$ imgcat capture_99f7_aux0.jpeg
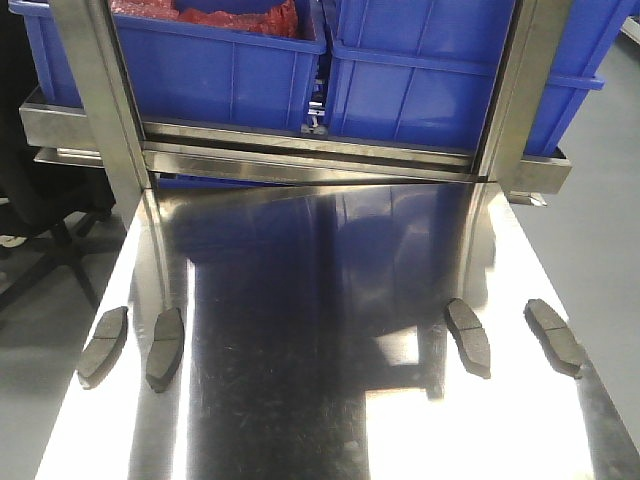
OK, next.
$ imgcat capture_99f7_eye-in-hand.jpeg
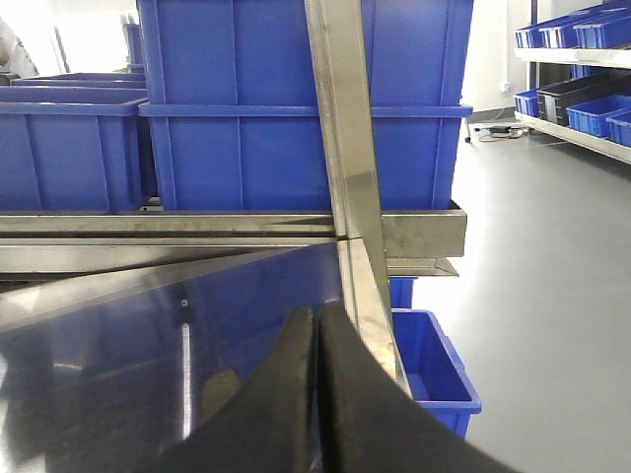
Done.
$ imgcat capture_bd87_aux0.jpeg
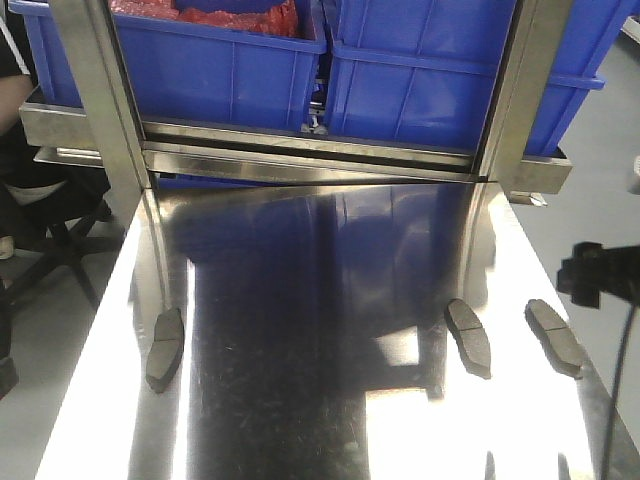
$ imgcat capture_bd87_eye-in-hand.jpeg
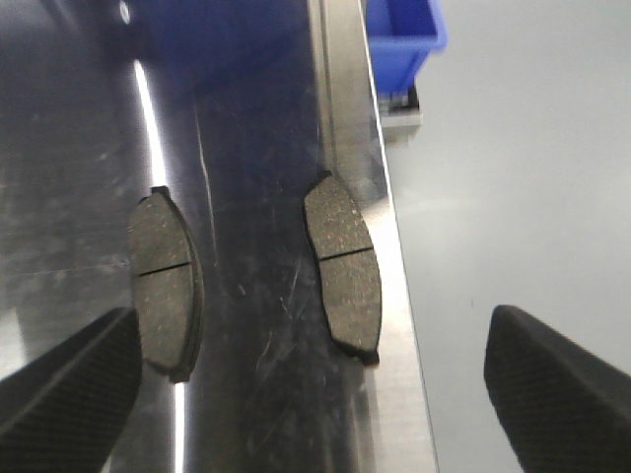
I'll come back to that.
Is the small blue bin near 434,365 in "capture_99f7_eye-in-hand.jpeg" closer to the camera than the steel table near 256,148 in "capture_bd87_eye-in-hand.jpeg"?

Nope

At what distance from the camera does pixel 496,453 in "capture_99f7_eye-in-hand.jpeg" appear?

1221 mm

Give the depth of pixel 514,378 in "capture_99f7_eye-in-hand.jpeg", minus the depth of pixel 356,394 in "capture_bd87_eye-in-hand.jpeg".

1193 mm

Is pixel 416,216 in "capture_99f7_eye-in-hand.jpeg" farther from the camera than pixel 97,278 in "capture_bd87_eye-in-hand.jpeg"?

Yep

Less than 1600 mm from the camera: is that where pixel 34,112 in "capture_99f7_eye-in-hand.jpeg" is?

Yep

